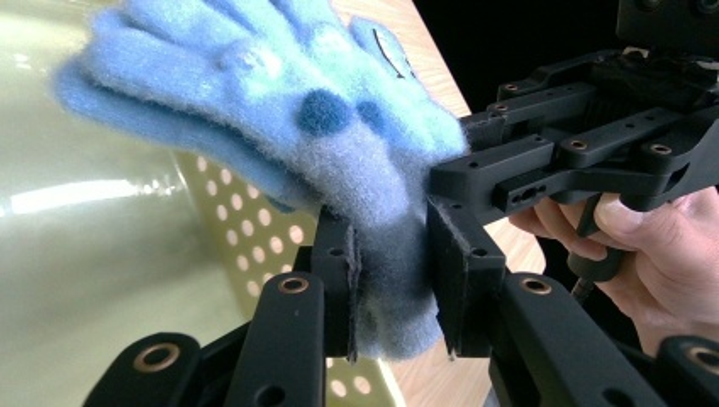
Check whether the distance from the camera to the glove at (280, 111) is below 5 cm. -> nope
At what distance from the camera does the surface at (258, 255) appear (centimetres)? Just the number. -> 19.2
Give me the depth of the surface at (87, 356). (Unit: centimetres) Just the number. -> 15.8
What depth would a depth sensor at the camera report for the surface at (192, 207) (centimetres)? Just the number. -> 21.4
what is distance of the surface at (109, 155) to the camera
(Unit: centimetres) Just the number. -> 19.3
